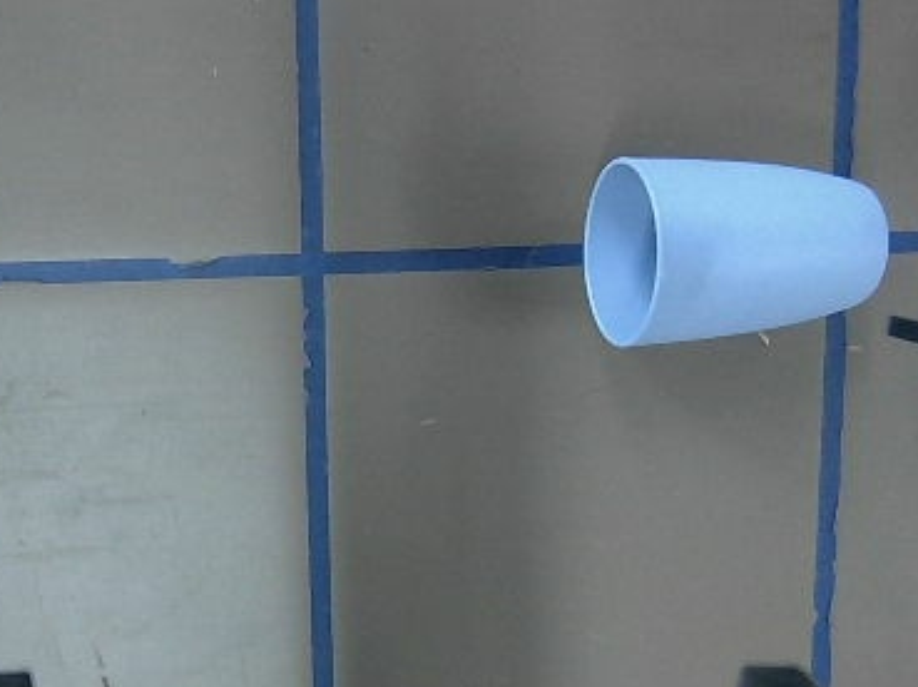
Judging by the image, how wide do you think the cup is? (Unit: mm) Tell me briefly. About 68 mm across.
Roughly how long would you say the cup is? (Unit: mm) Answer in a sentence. My estimate is 118 mm.
